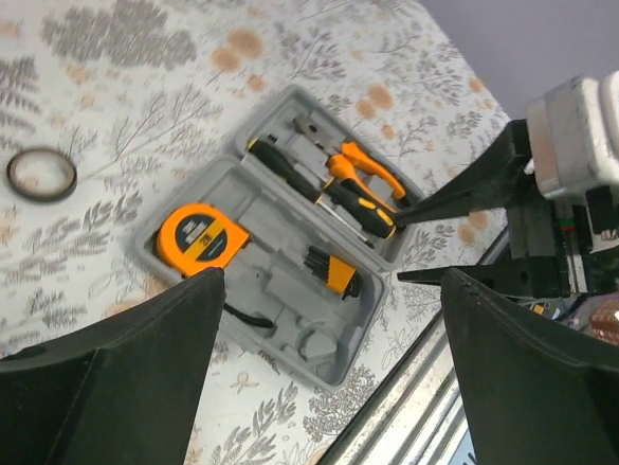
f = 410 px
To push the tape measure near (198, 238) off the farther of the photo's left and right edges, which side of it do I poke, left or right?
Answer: Left.
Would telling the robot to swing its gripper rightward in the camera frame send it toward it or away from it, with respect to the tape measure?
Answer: Away from it.
